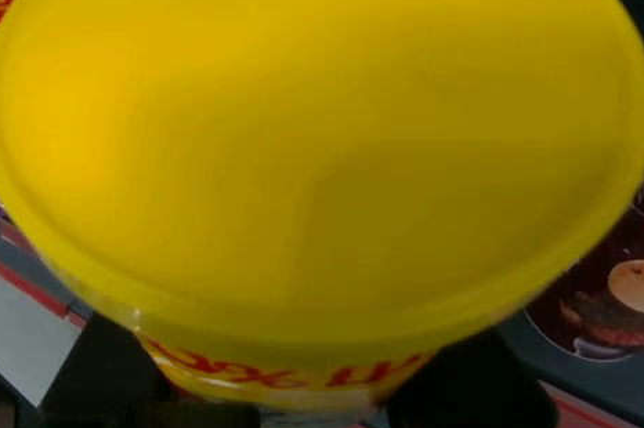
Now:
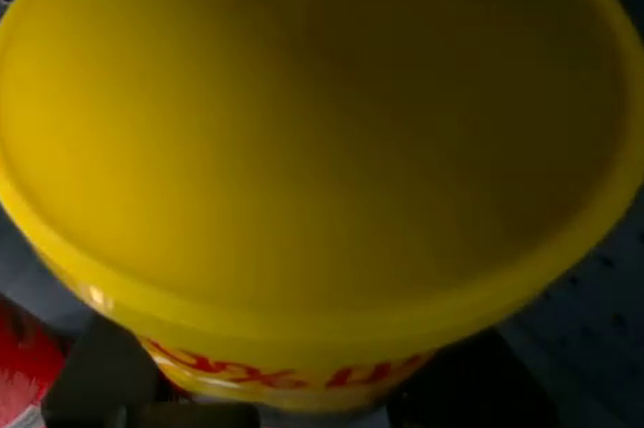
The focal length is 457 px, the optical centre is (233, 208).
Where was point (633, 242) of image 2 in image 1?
out of view
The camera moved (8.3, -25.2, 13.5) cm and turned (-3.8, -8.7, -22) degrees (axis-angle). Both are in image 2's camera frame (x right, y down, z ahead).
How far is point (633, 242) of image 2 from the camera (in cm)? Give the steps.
Match in image 1: out of view, so can't triangulate
Depth by eye ≈ 20.3 cm
